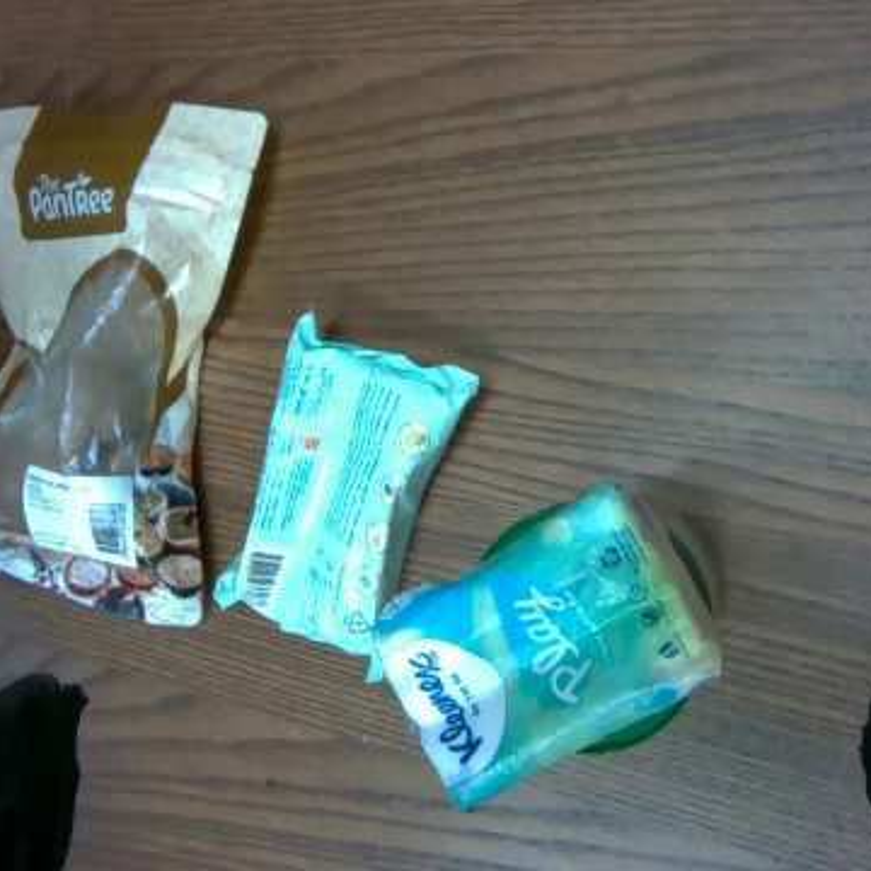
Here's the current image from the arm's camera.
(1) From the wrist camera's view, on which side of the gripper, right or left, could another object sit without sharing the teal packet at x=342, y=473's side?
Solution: right
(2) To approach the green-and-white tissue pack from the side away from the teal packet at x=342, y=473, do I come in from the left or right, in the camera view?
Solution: right
